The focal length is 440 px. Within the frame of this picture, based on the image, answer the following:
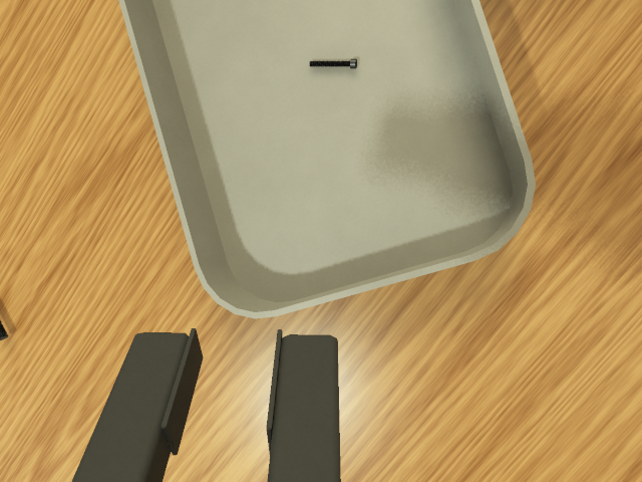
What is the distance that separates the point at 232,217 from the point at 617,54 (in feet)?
0.653

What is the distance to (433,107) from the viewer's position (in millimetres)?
215

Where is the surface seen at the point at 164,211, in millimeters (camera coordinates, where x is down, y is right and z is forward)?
(-17, -89, 252)

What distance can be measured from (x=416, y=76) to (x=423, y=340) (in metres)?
0.130

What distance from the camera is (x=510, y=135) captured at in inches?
7.33

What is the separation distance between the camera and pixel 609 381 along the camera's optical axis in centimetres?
20.2

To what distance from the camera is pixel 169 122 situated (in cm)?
22.4

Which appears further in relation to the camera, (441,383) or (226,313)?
(226,313)

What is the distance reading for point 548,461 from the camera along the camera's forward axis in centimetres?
20.8

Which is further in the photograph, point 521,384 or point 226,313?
point 226,313

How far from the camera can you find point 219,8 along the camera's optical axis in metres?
0.239

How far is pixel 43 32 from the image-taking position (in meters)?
0.268

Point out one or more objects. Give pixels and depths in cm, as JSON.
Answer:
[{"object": "tray", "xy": [330, 142], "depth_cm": 22.6}, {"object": "bolt", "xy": [335, 63], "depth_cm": 22.2}]

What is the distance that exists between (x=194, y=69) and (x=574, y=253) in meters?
0.215

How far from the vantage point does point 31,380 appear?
0.897ft

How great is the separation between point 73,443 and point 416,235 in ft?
0.780

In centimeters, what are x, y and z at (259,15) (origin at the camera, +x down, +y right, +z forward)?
(-11.9, -3.3, 23.4)
